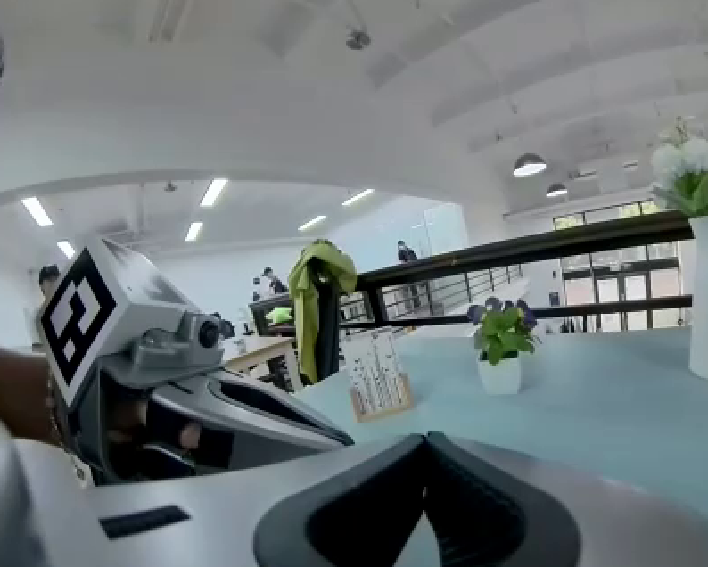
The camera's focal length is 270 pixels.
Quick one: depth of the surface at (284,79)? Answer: Close to 253.7 cm.
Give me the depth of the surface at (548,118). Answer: Around 316.6 cm.
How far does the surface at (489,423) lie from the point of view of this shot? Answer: Depth: 30.2 cm.
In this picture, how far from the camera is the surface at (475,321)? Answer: The surface at (475,321) sits about 38.1 cm away.
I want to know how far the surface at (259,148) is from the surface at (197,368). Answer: approx 281.8 cm
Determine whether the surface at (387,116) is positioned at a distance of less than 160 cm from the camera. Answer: No
